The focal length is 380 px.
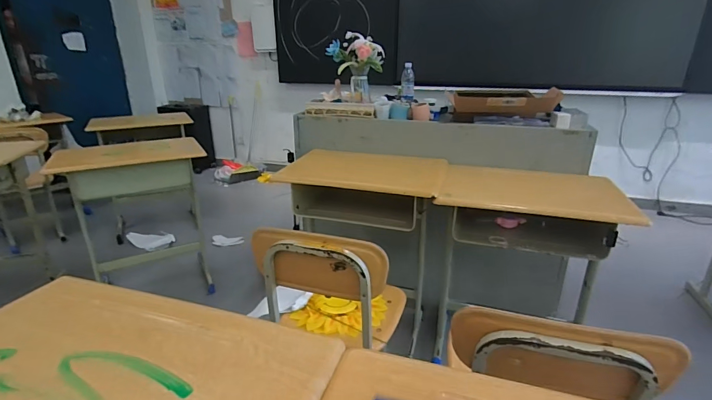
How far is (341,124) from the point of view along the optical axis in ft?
5.45

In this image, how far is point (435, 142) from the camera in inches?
60.72

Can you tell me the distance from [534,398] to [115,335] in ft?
1.97

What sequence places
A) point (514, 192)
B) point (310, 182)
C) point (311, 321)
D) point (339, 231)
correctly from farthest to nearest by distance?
point (339, 231) → point (310, 182) → point (514, 192) → point (311, 321)

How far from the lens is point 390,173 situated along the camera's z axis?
1.37 m

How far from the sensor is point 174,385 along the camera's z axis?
0.49m

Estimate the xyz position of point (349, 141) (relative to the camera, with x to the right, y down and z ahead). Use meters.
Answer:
(-0.028, -0.256, 1.656)

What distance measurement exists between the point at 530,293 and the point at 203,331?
1.44 m

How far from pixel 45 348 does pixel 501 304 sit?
155.2 centimetres

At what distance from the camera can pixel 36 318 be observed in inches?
23.99

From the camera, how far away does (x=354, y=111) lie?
5.417 ft

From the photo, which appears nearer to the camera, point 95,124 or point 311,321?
point 311,321

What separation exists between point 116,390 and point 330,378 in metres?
0.27

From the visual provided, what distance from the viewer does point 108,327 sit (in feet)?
1.96

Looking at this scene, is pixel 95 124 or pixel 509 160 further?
pixel 95 124

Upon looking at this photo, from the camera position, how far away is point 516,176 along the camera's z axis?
134.3cm

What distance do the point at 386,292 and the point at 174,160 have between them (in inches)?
47.42

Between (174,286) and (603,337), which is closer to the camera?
(603,337)

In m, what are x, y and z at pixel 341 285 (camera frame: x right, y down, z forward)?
(-0.034, 0.205, 0.910)

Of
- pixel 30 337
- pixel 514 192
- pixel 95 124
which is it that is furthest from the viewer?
pixel 95 124

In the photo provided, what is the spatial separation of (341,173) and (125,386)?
1004 millimetres

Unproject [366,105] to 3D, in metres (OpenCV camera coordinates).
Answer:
(0.044, -0.406, 1.640)

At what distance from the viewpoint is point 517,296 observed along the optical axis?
163.2 cm
